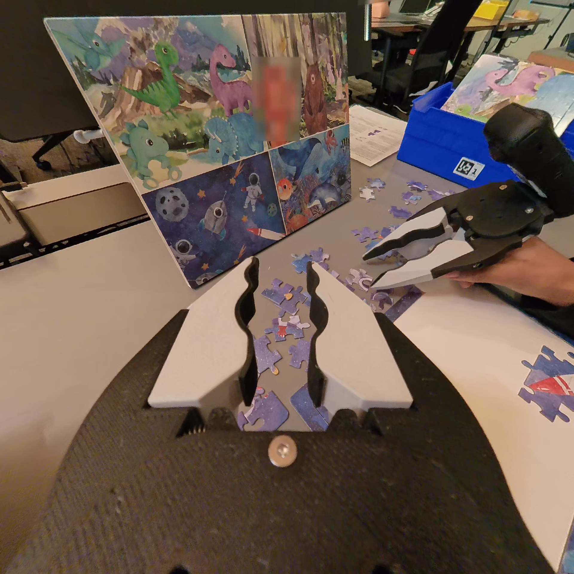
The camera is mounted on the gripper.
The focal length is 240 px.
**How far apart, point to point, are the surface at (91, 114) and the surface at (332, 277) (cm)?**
The segment joining the surface at (91, 114) and the surface at (332, 277) has a length of 24.1 cm.

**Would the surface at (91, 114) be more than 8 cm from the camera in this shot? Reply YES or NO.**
YES

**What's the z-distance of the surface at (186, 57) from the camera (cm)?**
The distance between the lens and the surface at (186, 57) is 20.3 cm.

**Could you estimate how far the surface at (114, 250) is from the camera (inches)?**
The distance from the camera to the surface at (114, 250) is 12.2 in.

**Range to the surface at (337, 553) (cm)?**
The surface at (337, 553) has a depth from the camera of 3.8 cm.

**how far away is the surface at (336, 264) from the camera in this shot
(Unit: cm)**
In this image, the depth of the surface at (336, 264) is roughly 32.4 cm.

